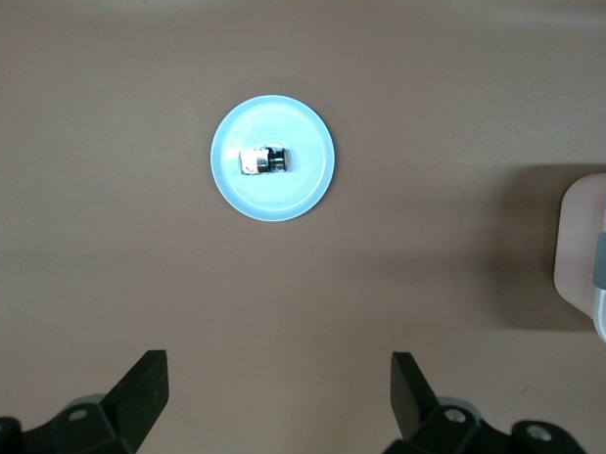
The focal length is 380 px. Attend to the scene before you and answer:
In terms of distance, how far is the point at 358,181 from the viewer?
57.9 centimetres

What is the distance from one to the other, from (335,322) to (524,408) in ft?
1.118

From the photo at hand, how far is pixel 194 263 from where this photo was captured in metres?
0.616

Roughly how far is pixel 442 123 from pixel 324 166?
0.604ft

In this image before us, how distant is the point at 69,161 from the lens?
0.606 metres

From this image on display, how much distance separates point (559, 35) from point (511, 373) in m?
0.512

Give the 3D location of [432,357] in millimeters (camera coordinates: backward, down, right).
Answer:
(-610, 212, 209)

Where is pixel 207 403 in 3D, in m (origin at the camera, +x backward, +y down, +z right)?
(-0.650, 0.305, -0.166)

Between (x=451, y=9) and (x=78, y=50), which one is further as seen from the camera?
(x=78, y=50)

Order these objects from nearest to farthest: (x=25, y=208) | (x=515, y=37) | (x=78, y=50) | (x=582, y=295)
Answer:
(x=582, y=295), (x=515, y=37), (x=78, y=50), (x=25, y=208)

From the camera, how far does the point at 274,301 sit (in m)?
0.615

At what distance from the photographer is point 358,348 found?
617mm

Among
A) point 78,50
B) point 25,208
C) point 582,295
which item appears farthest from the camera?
point 25,208

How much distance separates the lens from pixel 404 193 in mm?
577

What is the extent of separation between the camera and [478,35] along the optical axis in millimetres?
538

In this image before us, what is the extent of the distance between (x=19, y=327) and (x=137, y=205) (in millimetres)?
313

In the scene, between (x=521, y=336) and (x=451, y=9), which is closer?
(x=451, y=9)

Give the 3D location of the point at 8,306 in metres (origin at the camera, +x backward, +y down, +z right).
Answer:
(-0.650, 0.138, -0.510)

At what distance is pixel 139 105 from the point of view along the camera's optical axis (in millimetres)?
586

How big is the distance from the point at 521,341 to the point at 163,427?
62.0 cm

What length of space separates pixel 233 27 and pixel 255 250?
33.7cm

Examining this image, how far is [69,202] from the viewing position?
615 mm

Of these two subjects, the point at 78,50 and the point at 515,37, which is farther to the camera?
the point at 78,50
